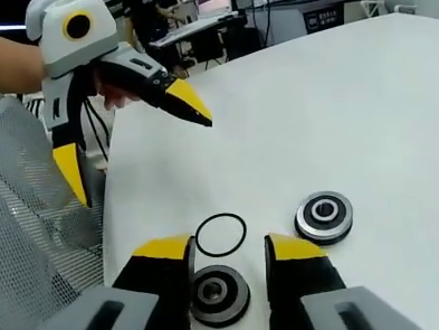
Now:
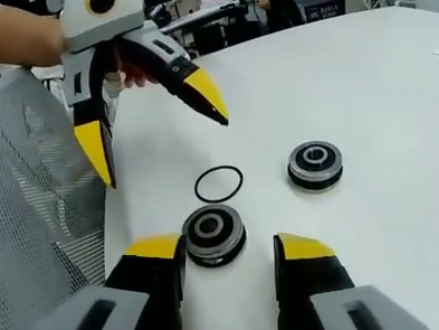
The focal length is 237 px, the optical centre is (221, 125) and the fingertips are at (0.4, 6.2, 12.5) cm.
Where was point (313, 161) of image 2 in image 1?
[322, 218]
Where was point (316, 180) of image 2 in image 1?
[326, 238]
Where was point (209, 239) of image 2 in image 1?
[213, 306]
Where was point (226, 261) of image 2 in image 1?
[231, 322]
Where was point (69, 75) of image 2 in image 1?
[49, 100]
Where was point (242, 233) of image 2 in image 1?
[247, 295]
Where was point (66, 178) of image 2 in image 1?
[55, 203]
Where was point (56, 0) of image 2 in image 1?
[35, 28]
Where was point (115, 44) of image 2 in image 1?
[94, 67]
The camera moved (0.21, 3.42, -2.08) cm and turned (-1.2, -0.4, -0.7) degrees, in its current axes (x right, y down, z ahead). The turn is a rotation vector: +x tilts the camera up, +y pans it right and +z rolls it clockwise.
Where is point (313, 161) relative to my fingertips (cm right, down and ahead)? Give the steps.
Match in image 1: (322, 218)
Lens distortion: too large to triangulate
Depth by eye ≈ 16.4 cm
Right of the camera ≈ 6.7 cm
Down from the camera ≈ 2.7 cm
From the fingertips = (right, down, depth) − fingertips = (6.7, 2.7, 16.4) − (0.4, 6.2, 12.5) = (6.3, -3.5, 3.9) cm
Between the fingers? no
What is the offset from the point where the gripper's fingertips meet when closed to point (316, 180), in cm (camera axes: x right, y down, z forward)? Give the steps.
Match in image 1: (326, 238)
Lens distortion: too large to triangulate
Depth by eye ≈ 15.6 cm
Right of the camera ≈ 6.7 cm
Down from the camera ≈ 3.9 cm
From the fingertips = (right, down, depth) − fingertips = (6.7, 3.9, 15.6) − (0.4, 6.2, 12.5) = (6.3, -2.3, 3.1) cm
Between the fingers? no
